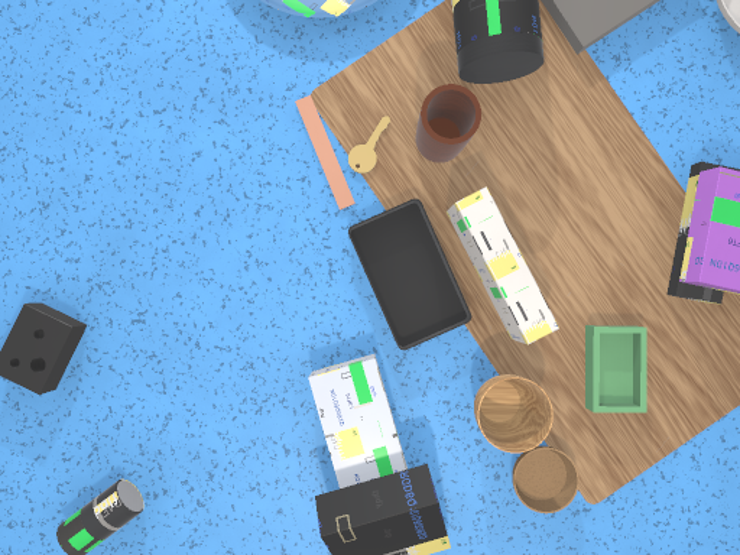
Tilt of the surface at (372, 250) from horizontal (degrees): 0 deg
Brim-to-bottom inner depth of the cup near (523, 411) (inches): 2.2 in
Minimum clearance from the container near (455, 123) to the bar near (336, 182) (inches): 2.7 in
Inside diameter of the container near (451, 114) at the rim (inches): 1.5 in
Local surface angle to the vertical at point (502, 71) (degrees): 0 deg
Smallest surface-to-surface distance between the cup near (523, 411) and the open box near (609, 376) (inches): 1.9 in
